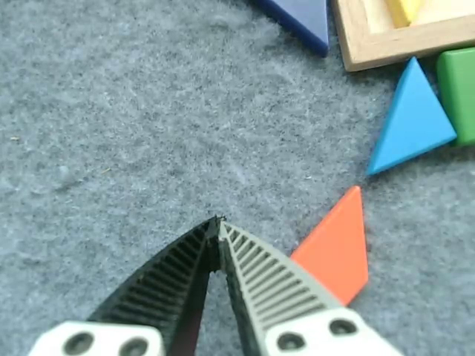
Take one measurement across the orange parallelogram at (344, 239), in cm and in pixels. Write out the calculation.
True size ≈ 2.1 cm
Opposite edges: (322, 219), (367, 259)
Size in the image = √((367 − 322)² + (259 − 219)²) = 60 px
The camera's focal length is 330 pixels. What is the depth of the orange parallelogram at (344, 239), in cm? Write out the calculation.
Distance from the camera = focal length × true size / size in the image = 330 × 2.1 / 60 = 11.6 cm
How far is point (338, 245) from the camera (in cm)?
12.0
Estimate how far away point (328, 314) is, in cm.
7.4
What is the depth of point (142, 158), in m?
0.136
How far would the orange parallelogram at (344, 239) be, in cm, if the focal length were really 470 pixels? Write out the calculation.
Distance from the camera = focal length × true size / size in the image = 470 × 2.1 / 60 = 16.4 cm
